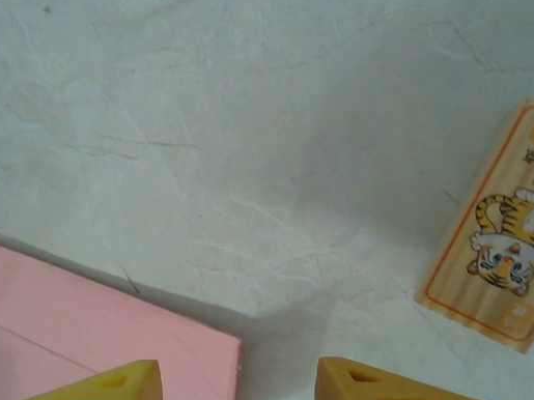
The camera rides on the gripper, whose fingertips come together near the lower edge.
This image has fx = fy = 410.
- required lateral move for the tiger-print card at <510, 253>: right
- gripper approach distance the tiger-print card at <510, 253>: 0.9 inches
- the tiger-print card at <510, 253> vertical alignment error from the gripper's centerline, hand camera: 0.8 inches up
